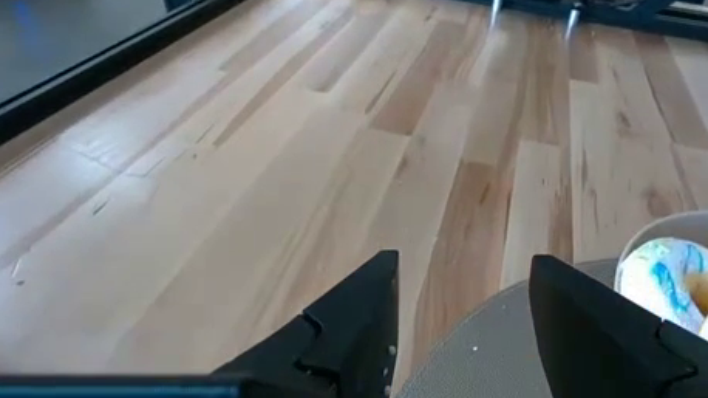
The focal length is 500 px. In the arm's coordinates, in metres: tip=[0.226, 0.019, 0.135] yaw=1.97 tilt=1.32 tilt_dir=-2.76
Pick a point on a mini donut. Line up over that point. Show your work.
Mini donut: at (676, 279)
Spot straight below the gripper: below the picture
Offset right in the picture ≈ 0.117 m
Offset up in the picture ≈ 0.098 m
Picture right, in the arm's axes = (cos(yaw), sin(yaw)) = (cos(1.97), sin(1.97)) = (-0.389, 0.921)
Picture up, in the arm's axes = (-sin(yaw), cos(yaw)) = (-0.921, -0.389)
Move = offset right * picture right + offset up * picture up = 0.117 * (-0.389, 0.921) + 0.098 * (-0.921, -0.389) = (-0.136, 0.070) m
Goal = tip + move = (0.226, 0.019) + (-0.136, 0.070) = (0.090, 0.089) m
Distance to move = sqrt((-0.136)^2 + 0.070^2) = 0.153 m
Already lined up (within 0.02 m)? 0.153 >= 0.02, so no
